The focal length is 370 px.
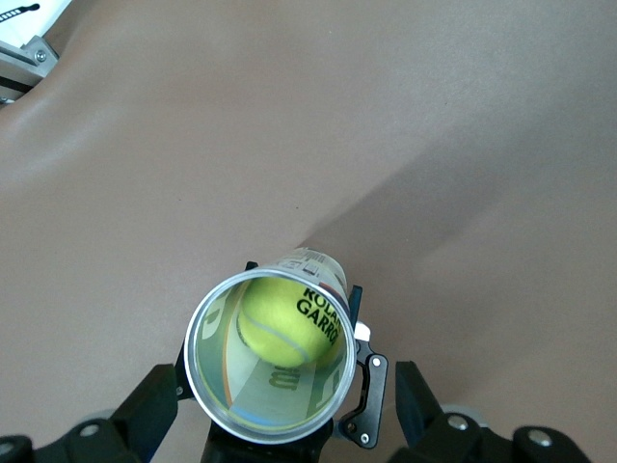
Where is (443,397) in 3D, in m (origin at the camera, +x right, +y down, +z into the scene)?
(0.130, 0.161, 0.361)

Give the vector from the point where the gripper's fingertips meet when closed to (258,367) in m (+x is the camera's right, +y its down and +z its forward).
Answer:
(-0.016, 0.009, 0.027)

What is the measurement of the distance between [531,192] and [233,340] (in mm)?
294

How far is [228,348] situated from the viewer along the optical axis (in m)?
0.181

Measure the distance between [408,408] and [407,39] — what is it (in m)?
0.317

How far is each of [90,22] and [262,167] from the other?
22.4 cm

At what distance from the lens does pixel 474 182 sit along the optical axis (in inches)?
13.33

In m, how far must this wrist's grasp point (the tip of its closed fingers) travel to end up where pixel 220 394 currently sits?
0.031

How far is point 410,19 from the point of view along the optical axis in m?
0.332

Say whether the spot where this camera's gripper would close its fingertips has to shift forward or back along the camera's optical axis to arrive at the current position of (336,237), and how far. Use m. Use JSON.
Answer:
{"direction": "forward", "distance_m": 0.194}

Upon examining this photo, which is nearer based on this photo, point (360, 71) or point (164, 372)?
point (164, 372)

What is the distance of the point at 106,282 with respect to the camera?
39.1cm

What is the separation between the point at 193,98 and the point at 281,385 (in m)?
0.289

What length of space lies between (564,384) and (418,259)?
17.9cm

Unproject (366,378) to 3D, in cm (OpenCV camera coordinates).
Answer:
(2.9, 7.5, 19.2)

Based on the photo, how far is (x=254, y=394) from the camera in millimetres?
175

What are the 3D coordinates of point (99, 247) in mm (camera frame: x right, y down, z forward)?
(-220, 15, 387)

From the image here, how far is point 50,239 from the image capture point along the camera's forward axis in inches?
15.45

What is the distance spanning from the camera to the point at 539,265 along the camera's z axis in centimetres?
33.9

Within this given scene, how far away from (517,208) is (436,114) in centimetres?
11.3

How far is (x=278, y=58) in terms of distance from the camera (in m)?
0.348

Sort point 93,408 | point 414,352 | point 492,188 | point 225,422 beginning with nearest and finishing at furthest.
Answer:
1. point 225,422
2. point 492,188
3. point 414,352
4. point 93,408

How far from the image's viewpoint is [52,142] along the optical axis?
1.249ft

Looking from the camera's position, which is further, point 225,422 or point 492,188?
point 492,188

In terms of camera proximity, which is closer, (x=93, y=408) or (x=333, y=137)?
(x=333, y=137)

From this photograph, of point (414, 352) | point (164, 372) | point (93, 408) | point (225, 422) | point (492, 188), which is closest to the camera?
point (164, 372)

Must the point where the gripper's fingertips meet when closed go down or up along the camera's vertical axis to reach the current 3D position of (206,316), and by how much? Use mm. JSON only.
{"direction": "up", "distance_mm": 23}
